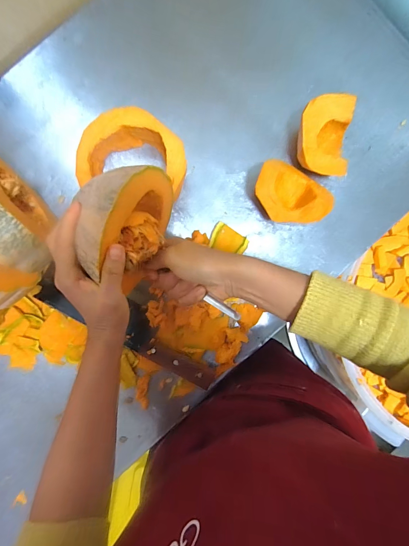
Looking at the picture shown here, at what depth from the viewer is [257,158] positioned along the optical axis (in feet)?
1.564

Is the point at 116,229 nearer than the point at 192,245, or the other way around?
the point at 116,229

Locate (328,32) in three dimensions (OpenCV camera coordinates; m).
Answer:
(0.219, -0.424, 0.515)

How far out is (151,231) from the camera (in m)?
0.297

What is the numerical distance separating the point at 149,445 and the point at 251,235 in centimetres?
37.4

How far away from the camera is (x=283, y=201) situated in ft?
1.422

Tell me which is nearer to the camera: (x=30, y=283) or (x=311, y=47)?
(x=30, y=283)

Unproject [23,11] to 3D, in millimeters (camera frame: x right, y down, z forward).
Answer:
(-268, -387, 433)

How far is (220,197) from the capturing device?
0.479 meters

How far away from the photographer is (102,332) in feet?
0.960

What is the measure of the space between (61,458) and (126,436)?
210mm

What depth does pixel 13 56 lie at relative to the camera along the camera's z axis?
0.468 metres

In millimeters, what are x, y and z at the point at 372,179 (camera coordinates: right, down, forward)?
(279, -156, 486)

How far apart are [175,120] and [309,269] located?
32.7 cm

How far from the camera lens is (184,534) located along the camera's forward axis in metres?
0.167

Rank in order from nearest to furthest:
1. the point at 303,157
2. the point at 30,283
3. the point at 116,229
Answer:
1. the point at 116,229
2. the point at 30,283
3. the point at 303,157

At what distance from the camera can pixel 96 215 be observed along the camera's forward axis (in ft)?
0.821

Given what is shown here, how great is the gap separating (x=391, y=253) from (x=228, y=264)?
1.606ft

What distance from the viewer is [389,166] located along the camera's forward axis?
1.592ft

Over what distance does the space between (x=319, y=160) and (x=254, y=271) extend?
0.823ft

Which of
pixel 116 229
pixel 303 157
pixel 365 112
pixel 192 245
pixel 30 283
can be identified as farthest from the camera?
pixel 365 112

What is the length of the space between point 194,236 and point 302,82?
1.052 ft

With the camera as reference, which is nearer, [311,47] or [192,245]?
[192,245]
